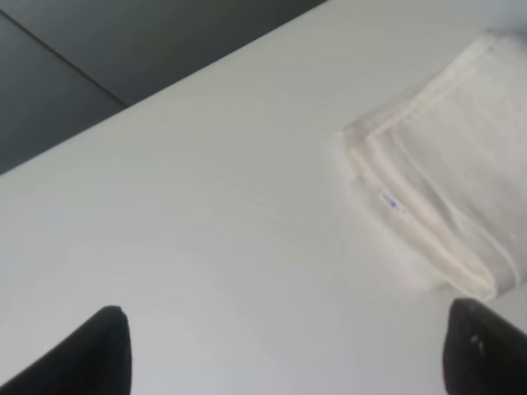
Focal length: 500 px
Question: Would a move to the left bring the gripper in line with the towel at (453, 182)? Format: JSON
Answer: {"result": false}

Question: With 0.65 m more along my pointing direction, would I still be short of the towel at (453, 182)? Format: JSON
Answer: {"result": false}

